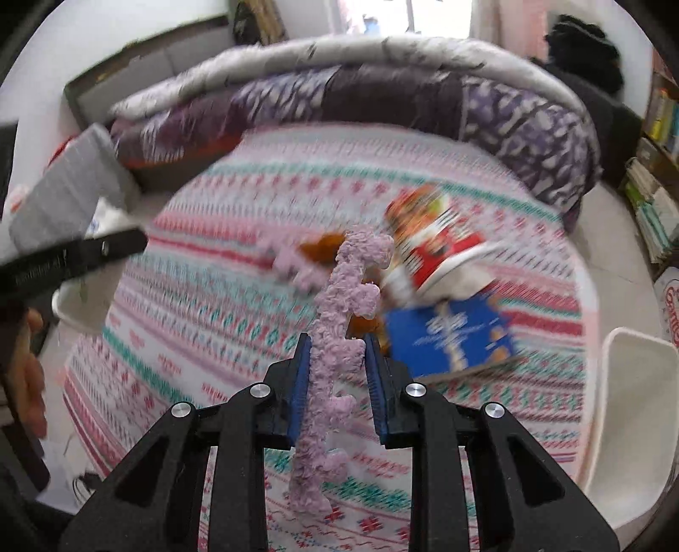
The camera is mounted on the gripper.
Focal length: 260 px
Would you say the spot at (x=422, y=119) sits under 0.91 m away from the camera? Yes.
Along the viewing direction, how far away is the chenille strip near (x=335, y=339) (meters)? Just the number. 0.120
So how far away from us is the spot at (x=266, y=321) in this picture (meters)? Just the number. 0.223
Can you tell me which is farther away, the spot at (x=340, y=173) or the spot at (x=268, y=483)? spot at (x=340, y=173)
The chenille strip near (x=335, y=339) to the spot at (x=267, y=392), how far (meters)? Just the number. 0.051
How far is the spot at (x=282, y=309) from where the picture was taken (meters)? Just the number. 0.227
Along the viewing direction, how far away is the spot at (x=267, y=392) (meters)? Just the number. 0.074
How much is the distance from the spot at (x=284, y=136) to the spot at (x=266, y=321) (meters)? Just the number. 0.367
